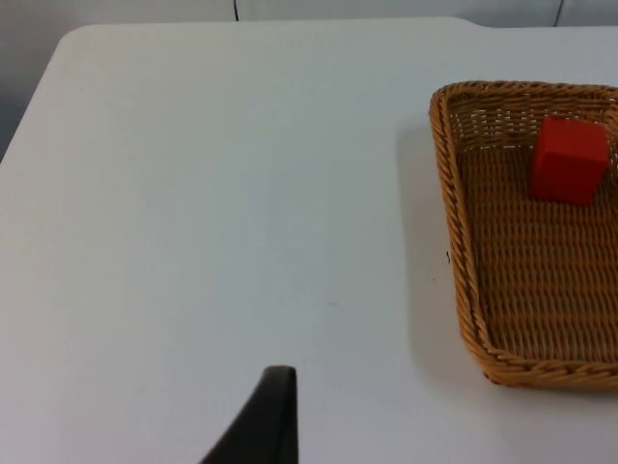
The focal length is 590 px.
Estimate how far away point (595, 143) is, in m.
0.48
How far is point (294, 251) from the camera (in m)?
0.50
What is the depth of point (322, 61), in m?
0.68
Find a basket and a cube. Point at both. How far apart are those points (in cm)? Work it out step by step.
Basket: at (454, 222), depth ≈ 43.5 cm
Cube: at (570, 159), depth ≈ 47.3 cm
Offset across the image ≈ 11.2 cm
Depth offset = 47.3 - 43.5 = 3.8 cm
Total distance = √(offset across the image² + depth offset²) = √(11.2² + 3.8²) = 11.8 cm
